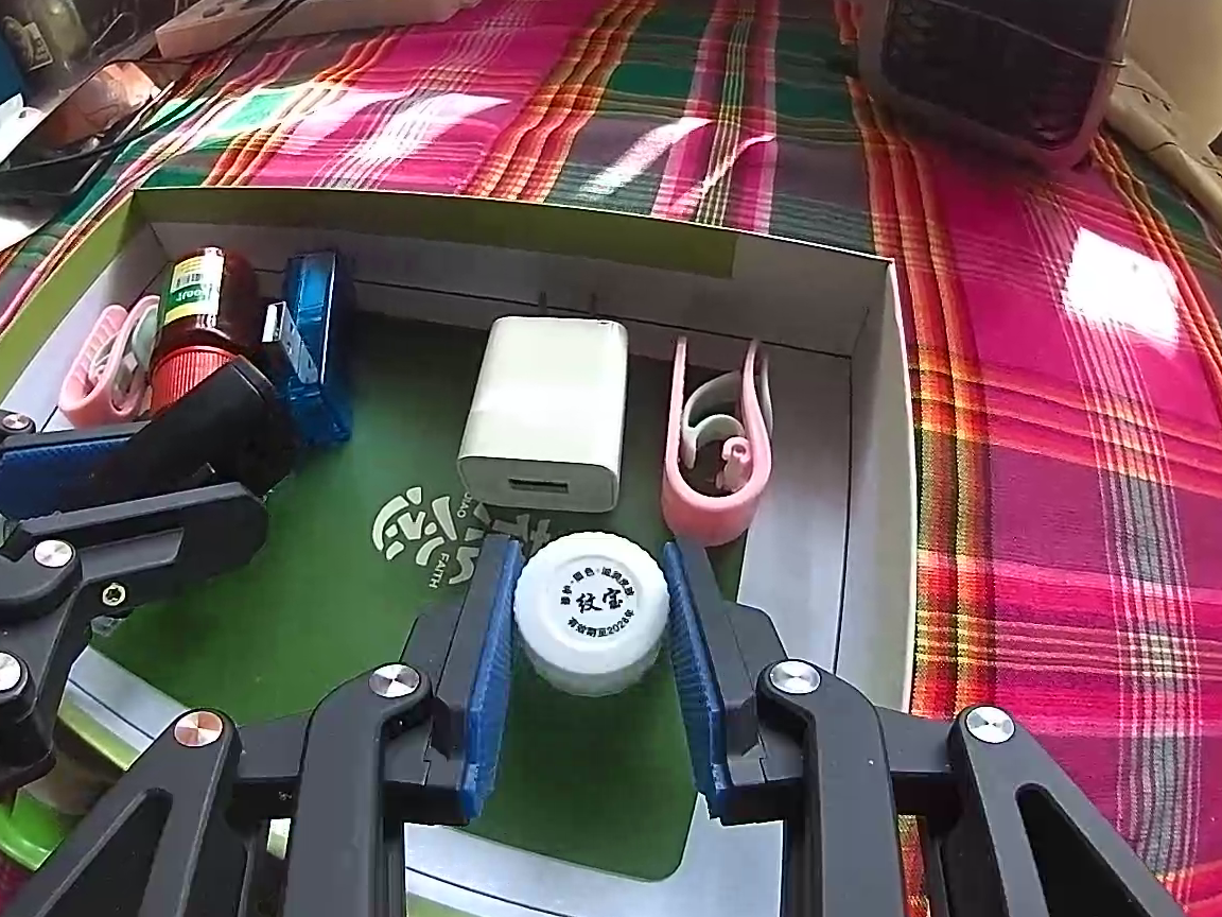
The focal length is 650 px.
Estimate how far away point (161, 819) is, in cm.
5.1
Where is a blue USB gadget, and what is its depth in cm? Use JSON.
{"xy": [317, 349], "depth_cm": 14.7}
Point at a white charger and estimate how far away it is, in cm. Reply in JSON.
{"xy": [545, 412], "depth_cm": 13.2}
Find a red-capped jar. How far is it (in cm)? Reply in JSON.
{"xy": [201, 317], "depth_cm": 14.2}
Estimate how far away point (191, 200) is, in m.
0.179
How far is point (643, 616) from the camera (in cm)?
10.5
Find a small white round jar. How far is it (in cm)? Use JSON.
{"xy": [589, 615], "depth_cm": 10.5}
